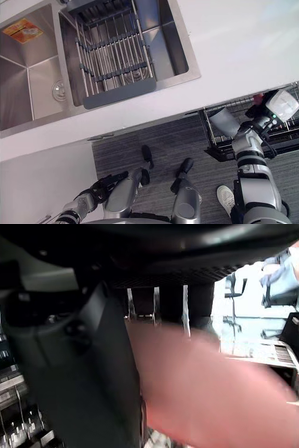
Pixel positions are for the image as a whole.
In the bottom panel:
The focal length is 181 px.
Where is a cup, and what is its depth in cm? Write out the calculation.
Position in the image: (212, 393)
Edges: (184, 444), (230, 358)
Size in the image = √((230 - 184)² + (444 - 358)²) = 98 px
Physical size ≈ 5.1 cm
Distance = focal length × physical size / size in the image = 181 × 5.1 / 98 = 9.4 cm
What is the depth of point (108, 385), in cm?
6.0
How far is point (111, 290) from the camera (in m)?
0.061
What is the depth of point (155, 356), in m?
0.090
